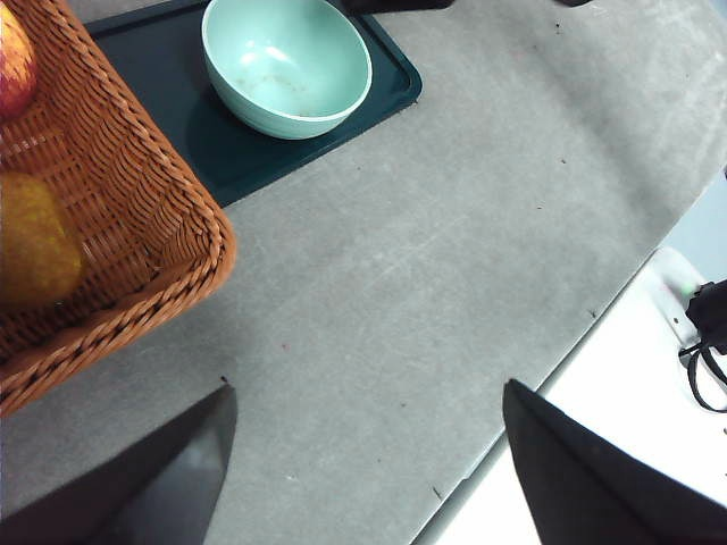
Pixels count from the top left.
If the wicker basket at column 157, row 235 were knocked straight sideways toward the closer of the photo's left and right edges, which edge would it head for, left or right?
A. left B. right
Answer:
A
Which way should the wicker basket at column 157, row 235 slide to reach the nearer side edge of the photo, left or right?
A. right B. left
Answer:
B
